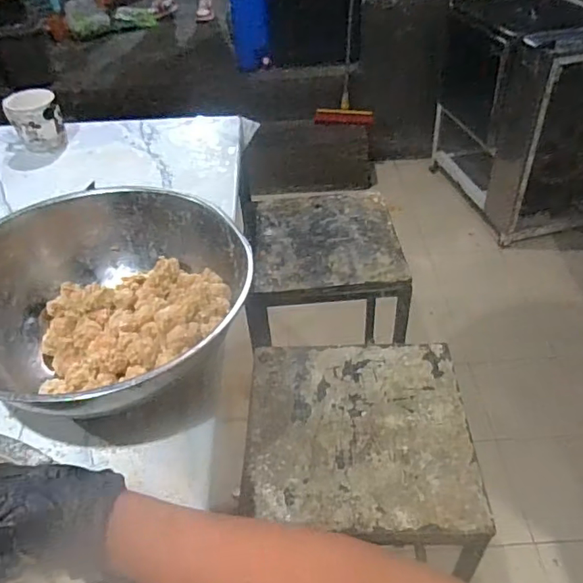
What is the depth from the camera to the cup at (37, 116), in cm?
95.6
